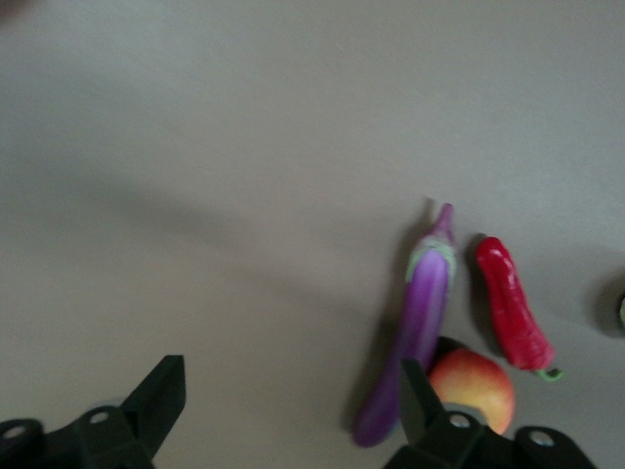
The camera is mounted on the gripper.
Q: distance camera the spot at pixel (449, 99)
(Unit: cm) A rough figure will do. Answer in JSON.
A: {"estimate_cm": 31}
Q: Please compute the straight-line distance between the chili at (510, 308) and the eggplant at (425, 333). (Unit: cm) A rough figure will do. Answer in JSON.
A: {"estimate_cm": 8}
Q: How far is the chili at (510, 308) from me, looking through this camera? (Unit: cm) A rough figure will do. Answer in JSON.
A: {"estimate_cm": 32}
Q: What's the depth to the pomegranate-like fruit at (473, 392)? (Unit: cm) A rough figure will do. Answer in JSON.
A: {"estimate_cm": 31}
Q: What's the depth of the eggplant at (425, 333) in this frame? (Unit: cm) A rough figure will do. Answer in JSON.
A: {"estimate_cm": 32}
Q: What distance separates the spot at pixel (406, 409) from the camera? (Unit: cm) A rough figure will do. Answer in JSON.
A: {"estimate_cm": 14}
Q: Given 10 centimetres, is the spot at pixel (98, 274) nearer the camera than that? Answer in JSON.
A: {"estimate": false}
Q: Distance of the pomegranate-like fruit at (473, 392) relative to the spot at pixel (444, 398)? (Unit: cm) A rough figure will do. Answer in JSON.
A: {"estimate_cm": 2}
